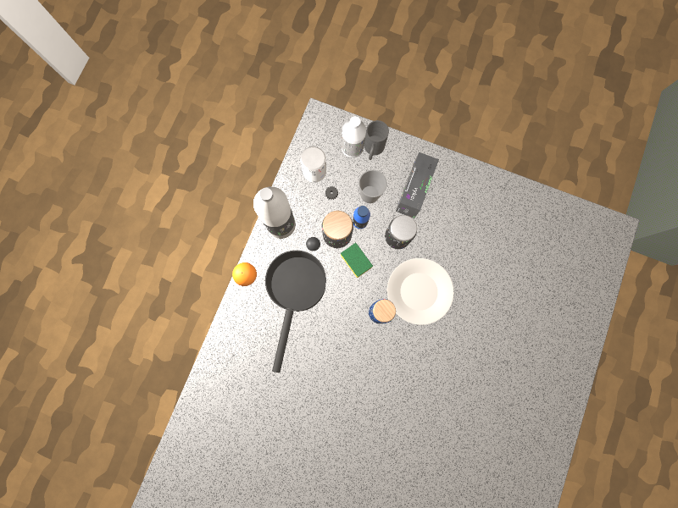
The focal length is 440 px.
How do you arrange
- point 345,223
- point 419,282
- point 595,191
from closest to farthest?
point 345,223 → point 419,282 → point 595,191

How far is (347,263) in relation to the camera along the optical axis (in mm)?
1325

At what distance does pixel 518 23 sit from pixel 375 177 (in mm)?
1650

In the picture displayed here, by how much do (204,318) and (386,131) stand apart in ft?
4.093

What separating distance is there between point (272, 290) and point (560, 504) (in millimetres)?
1650

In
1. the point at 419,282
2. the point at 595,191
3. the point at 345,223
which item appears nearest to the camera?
the point at 345,223

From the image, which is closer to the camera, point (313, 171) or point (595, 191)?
point (313, 171)

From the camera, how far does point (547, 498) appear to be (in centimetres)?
123.2

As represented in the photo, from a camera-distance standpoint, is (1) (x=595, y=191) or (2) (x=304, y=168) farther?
(1) (x=595, y=191)

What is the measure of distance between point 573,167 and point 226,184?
171.6 cm

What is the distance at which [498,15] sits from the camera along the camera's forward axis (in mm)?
2341

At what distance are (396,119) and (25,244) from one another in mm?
1887

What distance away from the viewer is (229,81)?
7.409 feet

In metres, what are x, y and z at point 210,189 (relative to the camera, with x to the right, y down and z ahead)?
(-0.626, -0.316, 2.161)

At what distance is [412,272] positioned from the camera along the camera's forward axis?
1.328 meters

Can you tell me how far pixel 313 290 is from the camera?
4.322ft

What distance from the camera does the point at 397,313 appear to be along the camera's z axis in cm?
129.1

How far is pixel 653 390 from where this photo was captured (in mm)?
2027

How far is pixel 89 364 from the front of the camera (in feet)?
6.611

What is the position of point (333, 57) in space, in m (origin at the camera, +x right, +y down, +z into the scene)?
(-0.028, -1.017, 2.289)

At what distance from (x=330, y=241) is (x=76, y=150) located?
164.4 cm

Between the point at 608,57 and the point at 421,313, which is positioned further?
the point at 608,57

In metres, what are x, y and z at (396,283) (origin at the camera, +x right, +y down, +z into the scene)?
(0.170, 0.087, 1.317)
